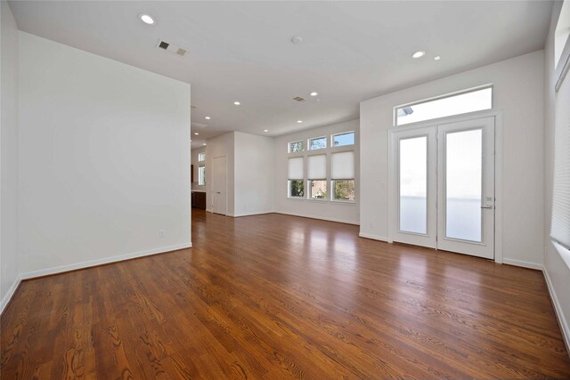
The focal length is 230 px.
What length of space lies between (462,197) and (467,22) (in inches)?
102

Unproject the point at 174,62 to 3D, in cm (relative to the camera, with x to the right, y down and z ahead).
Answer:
(-175, -200, 356)

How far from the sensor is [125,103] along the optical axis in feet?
11.8

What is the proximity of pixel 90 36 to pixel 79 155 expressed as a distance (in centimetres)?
156

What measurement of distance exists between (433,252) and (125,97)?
5.87m

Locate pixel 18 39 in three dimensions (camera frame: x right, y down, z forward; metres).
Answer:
(-3.28, -1.85, 2.78)

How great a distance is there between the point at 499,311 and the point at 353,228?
4152mm

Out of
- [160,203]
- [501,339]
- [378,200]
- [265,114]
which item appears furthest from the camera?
[265,114]

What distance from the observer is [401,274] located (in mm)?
3109

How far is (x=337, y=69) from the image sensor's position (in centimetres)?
379

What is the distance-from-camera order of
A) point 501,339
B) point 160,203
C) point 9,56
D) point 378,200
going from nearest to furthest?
point 501,339, point 9,56, point 160,203, point 378,200

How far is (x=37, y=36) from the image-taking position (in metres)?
2.92

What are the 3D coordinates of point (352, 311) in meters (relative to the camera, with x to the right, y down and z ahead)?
(0.65, 1.18, 2.20)

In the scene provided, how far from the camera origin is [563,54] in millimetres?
2012

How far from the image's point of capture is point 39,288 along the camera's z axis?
104 inches

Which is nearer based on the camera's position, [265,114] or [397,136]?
[397,136]

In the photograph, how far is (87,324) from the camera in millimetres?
2008

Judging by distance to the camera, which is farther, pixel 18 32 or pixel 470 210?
pixel 470 210

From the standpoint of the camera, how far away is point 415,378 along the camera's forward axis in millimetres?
1436

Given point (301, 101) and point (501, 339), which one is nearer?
point (501, 339)

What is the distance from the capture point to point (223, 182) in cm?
876

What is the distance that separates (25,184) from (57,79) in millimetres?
1447

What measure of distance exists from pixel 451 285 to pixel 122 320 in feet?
11.8
